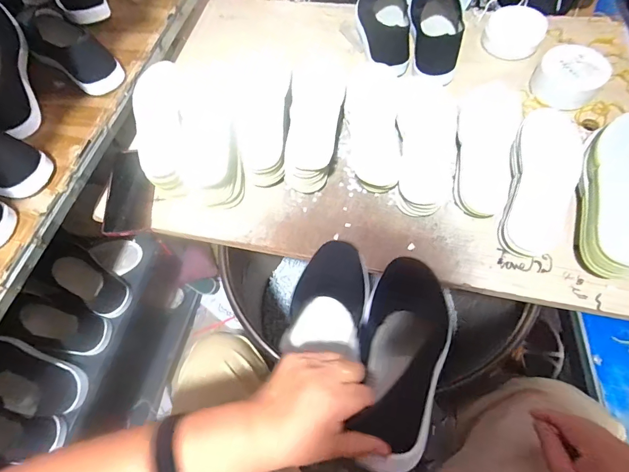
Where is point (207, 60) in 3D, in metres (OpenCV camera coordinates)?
(-0.224, -0.365, 0.759)

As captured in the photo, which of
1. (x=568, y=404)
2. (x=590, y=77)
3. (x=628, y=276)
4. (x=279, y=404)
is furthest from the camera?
(x=590, y=77)

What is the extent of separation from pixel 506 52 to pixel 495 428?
671 millimetres

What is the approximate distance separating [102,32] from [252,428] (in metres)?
0.79

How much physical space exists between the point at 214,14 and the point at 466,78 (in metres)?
0.56

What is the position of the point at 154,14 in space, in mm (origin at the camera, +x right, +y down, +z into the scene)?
(-321, -443, 725)

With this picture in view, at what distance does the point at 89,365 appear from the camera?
2.270 ft

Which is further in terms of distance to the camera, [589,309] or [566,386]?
[589,309]

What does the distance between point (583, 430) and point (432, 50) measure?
0.61 meters

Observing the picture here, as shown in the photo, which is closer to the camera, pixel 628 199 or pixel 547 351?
pixel 628 199

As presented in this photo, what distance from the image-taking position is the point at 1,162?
1.859 ft

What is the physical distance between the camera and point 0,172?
0.57 metres

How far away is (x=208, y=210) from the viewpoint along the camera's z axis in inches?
23.87

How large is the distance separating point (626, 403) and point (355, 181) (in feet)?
1.57

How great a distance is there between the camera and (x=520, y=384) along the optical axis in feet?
1.67

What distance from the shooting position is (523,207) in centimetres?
56.4

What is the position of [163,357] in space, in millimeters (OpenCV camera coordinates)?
(-417, 336, 1002)

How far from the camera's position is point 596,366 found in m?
0.54

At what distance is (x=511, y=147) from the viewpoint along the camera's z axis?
61.3 cm

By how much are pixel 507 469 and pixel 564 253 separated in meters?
0.30

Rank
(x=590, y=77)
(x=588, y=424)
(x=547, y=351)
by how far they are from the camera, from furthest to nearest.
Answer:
1. (x=547, y=351)
2. (x=590, y=77)
3. (x=588, y=424)

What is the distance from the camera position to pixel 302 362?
33.4 centimetres

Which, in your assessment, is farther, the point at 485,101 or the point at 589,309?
the point at 485,101
